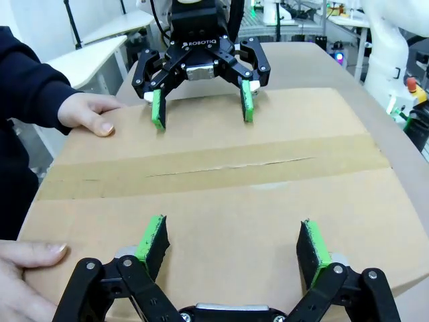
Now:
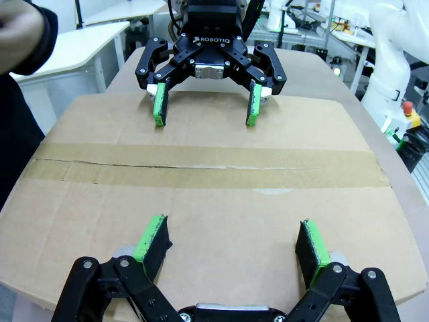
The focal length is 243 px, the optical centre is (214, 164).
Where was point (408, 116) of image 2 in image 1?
[413, 92]
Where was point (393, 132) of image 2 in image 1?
[400, 110]
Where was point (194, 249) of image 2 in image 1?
[195, 249]
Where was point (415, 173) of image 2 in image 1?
[427, 149]
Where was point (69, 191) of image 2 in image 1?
[79, 207]
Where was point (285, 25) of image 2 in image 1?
[281, 18]
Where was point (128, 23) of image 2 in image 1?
[125, 37]
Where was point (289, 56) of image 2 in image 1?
[285, 47]
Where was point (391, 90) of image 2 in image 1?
[391, 69]
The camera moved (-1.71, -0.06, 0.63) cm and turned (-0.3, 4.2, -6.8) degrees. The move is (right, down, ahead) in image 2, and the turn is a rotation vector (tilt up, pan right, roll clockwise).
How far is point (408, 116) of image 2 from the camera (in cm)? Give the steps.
Same point in image 1: (413, 92)
Lens distortion: too large to triangulate
Estimated depth ~ 61.0 cm
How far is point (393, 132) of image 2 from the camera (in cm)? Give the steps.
Same point in image 1: (400, 110)
Lens distortion: too large to triangulate
Estimated depth ~ 57.5 cm
